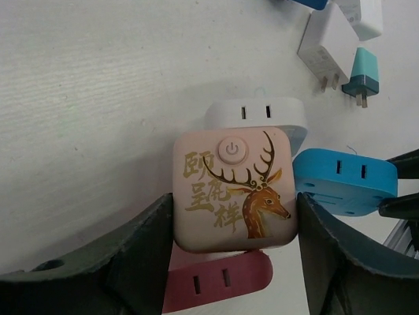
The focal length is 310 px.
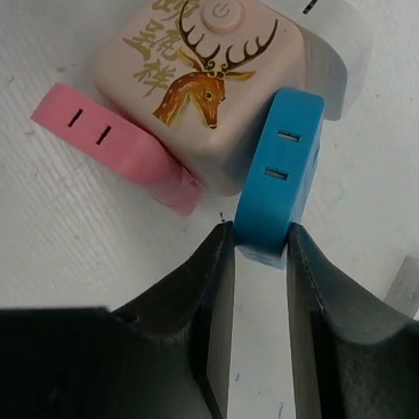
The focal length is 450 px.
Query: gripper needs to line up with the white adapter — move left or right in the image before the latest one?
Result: right
